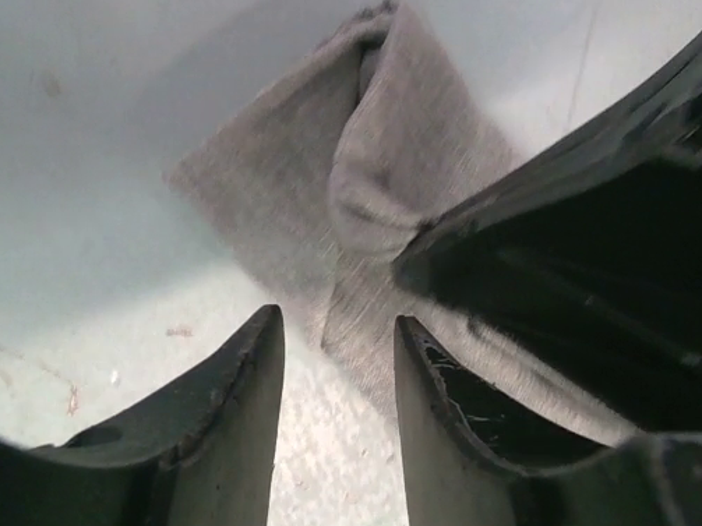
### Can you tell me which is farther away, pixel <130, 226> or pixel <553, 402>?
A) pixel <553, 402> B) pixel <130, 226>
A

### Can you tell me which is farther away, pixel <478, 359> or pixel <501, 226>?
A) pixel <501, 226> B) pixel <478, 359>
B

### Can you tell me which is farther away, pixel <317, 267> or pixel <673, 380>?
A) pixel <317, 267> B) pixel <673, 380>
A

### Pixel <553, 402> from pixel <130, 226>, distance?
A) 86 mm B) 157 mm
B

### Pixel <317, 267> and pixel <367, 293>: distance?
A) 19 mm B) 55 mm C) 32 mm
A

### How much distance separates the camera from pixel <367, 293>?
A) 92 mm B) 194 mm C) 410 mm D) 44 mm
B

